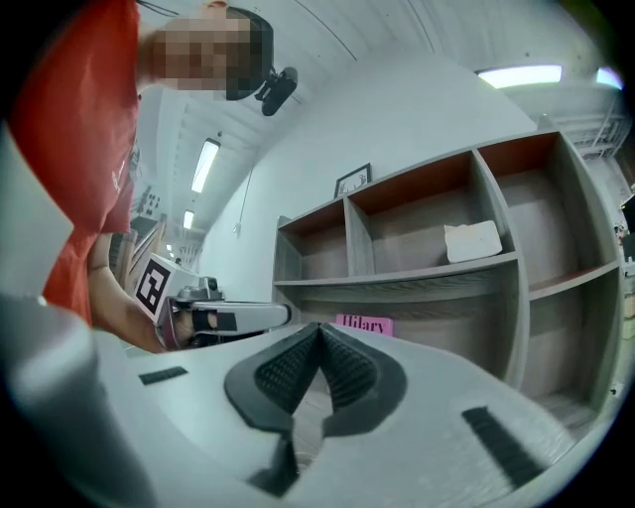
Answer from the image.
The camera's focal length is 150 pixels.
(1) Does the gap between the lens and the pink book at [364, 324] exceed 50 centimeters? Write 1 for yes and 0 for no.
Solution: 0
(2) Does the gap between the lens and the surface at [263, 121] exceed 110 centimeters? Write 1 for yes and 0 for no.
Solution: 1
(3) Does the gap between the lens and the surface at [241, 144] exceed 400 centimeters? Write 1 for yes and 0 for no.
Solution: 0
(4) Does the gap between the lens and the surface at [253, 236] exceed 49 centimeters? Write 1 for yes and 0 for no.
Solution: 1
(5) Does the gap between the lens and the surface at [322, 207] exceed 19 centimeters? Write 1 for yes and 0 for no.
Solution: 1
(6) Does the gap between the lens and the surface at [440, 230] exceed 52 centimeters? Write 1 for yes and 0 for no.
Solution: 0
